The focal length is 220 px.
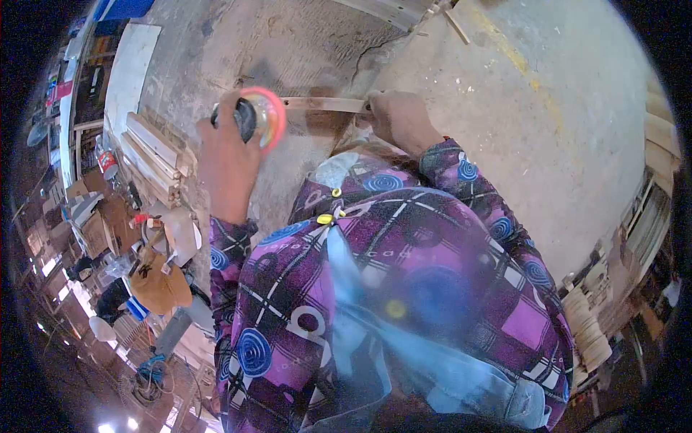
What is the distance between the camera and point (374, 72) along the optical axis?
0.978 ft

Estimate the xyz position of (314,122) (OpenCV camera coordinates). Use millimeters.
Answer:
(-63, -171, 356)

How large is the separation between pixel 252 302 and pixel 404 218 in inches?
5.56

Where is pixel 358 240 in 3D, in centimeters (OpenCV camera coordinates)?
(0.5, 1.4, 16.1)

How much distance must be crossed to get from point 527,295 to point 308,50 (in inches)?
17.19

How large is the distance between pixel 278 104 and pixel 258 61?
5.00 inches

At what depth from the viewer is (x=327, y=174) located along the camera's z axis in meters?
0.303

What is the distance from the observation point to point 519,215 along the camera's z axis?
1.287m

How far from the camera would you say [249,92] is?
11.10 inches

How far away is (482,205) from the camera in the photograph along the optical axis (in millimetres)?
260

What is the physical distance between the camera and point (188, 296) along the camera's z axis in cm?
57.7

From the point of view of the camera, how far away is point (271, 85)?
12.99 inches

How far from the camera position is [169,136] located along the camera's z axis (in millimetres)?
412

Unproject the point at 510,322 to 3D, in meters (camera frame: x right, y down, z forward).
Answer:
(0.112, 0.071, 0.113)

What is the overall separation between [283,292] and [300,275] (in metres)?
0.019

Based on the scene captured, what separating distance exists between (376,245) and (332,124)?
27.3 cm

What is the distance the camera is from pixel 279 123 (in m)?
0.311
